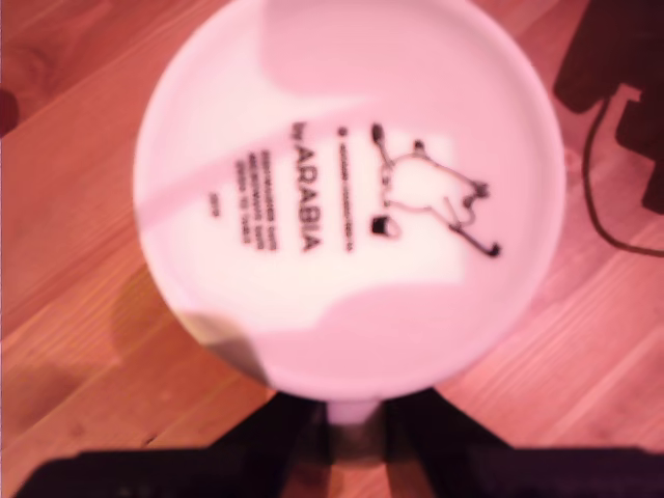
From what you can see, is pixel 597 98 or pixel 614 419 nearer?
pixel 614 419

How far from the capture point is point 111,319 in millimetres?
262

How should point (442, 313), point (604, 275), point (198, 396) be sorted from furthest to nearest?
1. point (604, 275)
2. point (198, 396)
3. point (442, 313)

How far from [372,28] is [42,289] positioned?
0.255m

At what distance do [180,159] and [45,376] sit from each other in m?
0.234

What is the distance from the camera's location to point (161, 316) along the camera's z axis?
264mm

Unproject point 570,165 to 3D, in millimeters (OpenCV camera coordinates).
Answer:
(139, -58, 291)

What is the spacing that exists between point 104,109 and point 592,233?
0.984 feet

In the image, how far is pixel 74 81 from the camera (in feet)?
0.908

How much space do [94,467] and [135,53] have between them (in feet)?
0.935

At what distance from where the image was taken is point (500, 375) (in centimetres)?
27.2

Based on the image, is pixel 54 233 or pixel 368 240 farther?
pixel 54 233

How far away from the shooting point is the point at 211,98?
0.081 m

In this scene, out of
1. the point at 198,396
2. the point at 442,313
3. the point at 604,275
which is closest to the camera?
the point at 442,313

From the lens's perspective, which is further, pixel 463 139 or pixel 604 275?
pixel 604 275

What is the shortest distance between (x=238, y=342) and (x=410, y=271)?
3.2 centimetres

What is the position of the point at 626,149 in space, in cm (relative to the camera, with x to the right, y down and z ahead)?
(17.6, -6.8, 29.4)

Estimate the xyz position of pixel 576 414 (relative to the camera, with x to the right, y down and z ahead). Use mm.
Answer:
(134, 90, 272)

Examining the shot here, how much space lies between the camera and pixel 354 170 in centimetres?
8.4

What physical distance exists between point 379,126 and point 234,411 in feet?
0.714

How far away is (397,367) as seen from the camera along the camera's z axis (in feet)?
0.258

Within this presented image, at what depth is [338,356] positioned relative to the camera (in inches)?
3.13

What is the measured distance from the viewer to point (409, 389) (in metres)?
0.079
